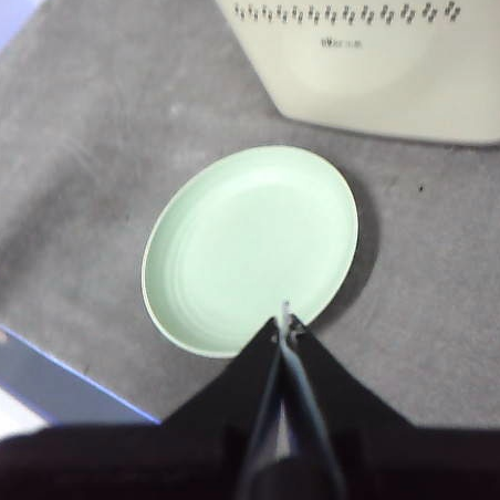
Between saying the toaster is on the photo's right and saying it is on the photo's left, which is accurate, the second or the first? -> the first
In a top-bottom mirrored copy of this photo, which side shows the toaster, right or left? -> right
